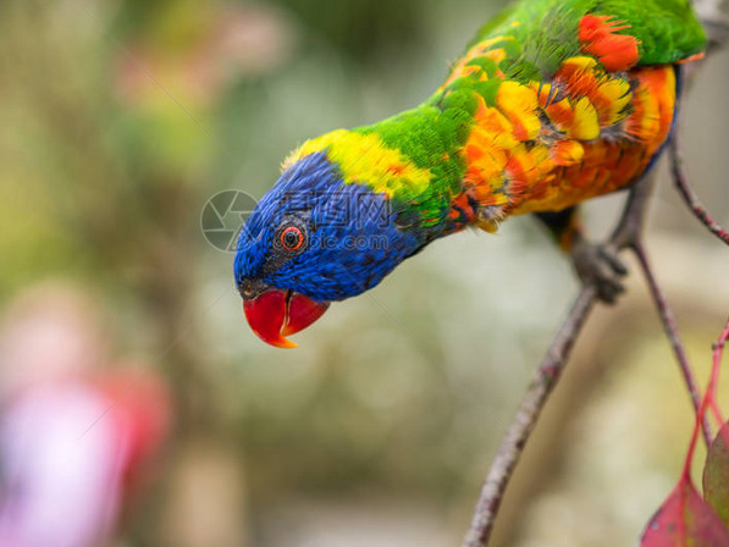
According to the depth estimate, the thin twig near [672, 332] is 37.7 centimetres from the camera.
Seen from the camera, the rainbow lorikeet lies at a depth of 34.6 centimetres.
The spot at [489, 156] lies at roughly 34.7 centimetres from the camera.
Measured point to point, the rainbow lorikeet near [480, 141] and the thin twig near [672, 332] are 9.6 centimetres apart.
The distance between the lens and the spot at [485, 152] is 34.6 centimetres.
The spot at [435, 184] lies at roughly 33.5 centimetres from the camera.
